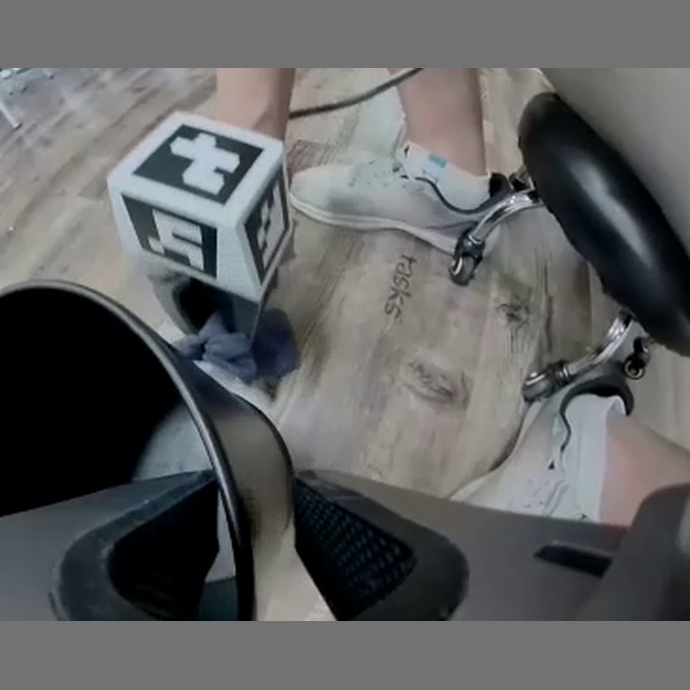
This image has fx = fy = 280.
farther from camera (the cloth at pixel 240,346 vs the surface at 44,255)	the surface at 44,255
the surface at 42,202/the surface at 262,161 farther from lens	the surface at 42,202
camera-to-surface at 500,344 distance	38.7 centimeters
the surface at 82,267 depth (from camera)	33.8 centimeters
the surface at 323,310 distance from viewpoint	36.7 centimeters
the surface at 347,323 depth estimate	36.6 centimeters
